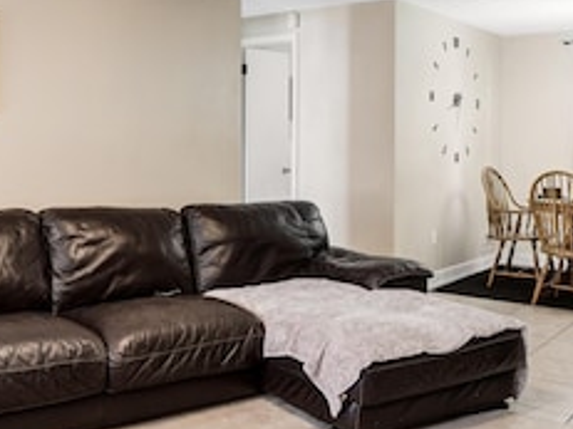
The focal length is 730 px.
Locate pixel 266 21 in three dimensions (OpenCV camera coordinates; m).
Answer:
(-0.18, -1.63, 6.01)

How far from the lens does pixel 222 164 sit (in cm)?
475

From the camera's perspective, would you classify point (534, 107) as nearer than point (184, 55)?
No

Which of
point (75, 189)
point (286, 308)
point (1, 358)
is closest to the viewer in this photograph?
point (1, 358)

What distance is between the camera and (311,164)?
589cm

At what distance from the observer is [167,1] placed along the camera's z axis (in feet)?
14.1

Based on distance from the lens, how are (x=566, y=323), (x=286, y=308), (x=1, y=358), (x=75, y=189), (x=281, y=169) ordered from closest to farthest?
1. (x=1, y=358)
2. (x=286, y=308)
3. (x=75, y=189)
4. (x=566, y=323)
5. (x=281, y=169)

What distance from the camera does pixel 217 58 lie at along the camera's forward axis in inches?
183

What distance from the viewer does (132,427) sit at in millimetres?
2950

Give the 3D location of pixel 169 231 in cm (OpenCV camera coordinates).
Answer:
(-60, 8, 368)

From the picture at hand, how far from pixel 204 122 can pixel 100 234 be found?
143cm

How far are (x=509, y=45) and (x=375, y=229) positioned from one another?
2.90 meters

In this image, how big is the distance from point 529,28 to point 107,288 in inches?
192

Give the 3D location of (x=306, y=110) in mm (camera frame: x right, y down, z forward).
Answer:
(141, -851, 5868)

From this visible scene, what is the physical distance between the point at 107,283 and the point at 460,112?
3.99m

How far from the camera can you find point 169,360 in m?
2.93

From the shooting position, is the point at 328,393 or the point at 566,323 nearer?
the point at 328,393

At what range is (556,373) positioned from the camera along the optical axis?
154 inches

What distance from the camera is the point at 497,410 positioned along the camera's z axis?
10.8ft

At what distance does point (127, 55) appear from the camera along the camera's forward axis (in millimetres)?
4083

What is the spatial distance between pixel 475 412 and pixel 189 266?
1.48 meters

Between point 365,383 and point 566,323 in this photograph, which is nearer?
point 365,383

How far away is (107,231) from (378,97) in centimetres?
266
